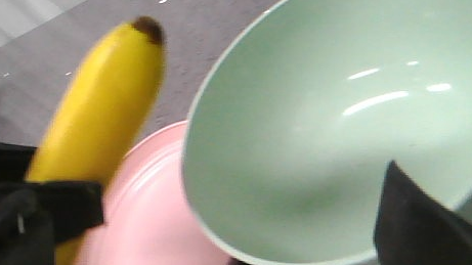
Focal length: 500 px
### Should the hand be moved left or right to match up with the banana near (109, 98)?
Left.

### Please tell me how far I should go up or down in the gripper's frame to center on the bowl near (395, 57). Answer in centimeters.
3.1 centimeters down.

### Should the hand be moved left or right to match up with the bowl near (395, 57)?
Right.

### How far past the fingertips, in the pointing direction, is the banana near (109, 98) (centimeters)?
Around 11.1 centimeters.

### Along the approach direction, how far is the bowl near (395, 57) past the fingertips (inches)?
Around 8.9 inches.

